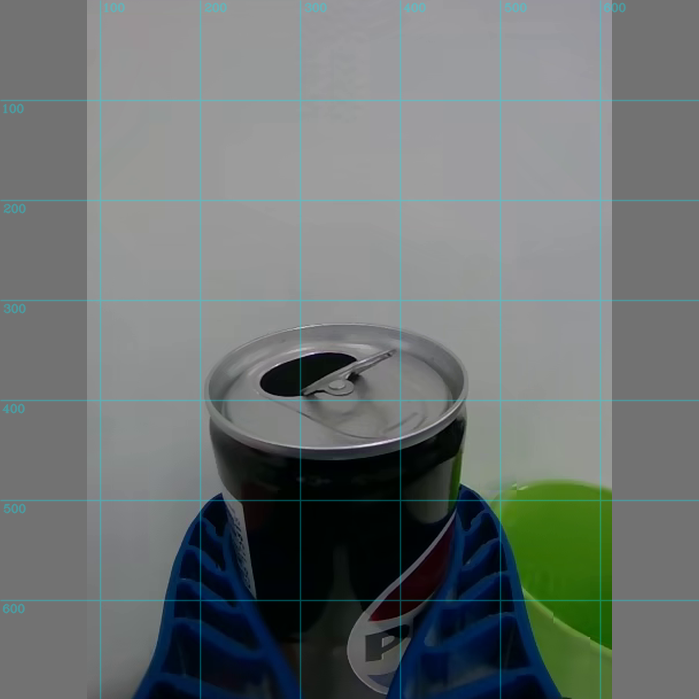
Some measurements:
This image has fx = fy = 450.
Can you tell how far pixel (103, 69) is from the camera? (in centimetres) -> 15.6 centimeters
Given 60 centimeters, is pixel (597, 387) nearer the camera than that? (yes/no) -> yes
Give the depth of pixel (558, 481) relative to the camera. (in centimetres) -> 39.0 centimeters
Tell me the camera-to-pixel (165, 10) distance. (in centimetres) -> 15.8 centimeters
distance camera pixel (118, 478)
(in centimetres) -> 20.3 centimeters
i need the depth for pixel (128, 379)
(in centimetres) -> 19.1 centimeters
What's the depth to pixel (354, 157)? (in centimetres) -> 21.2 centimeters
